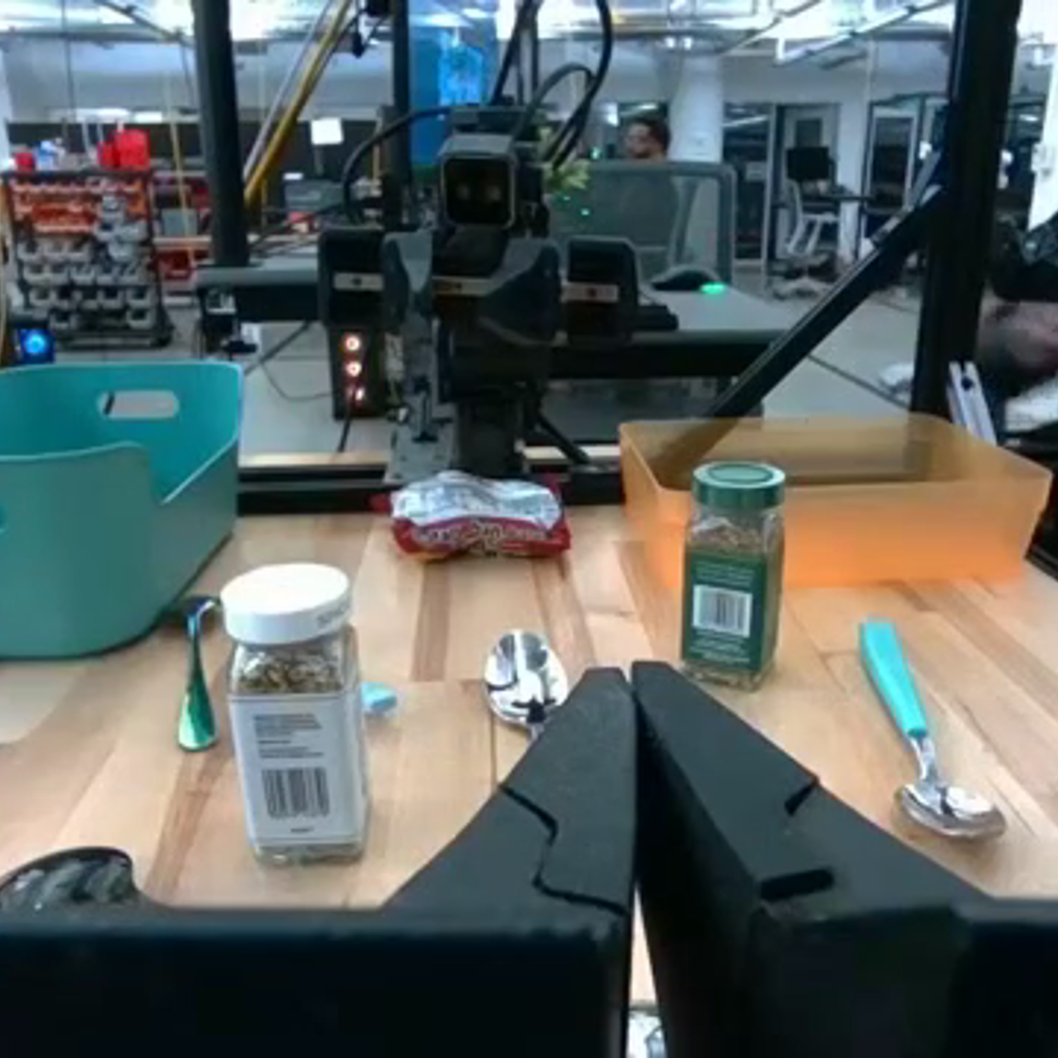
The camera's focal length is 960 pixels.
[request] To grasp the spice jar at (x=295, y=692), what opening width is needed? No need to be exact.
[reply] about 5 cm
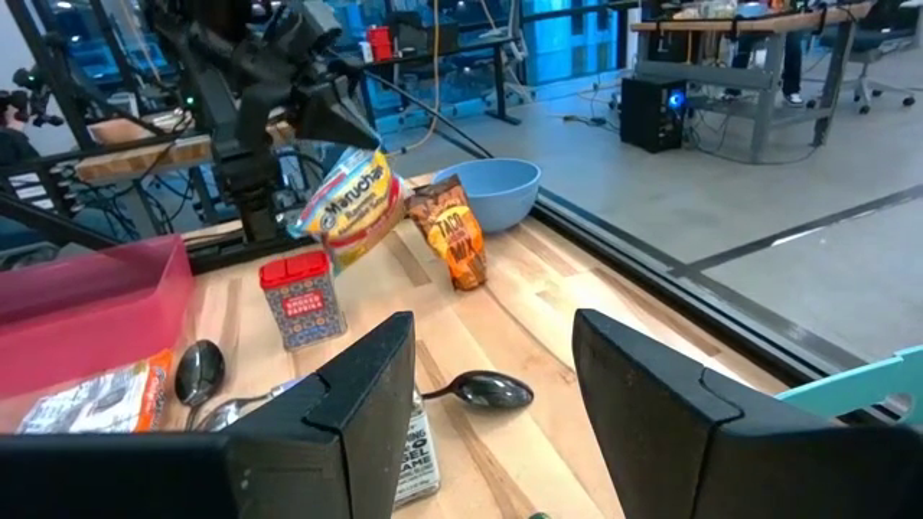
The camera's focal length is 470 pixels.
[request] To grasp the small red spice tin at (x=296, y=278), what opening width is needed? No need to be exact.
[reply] about 6 cm
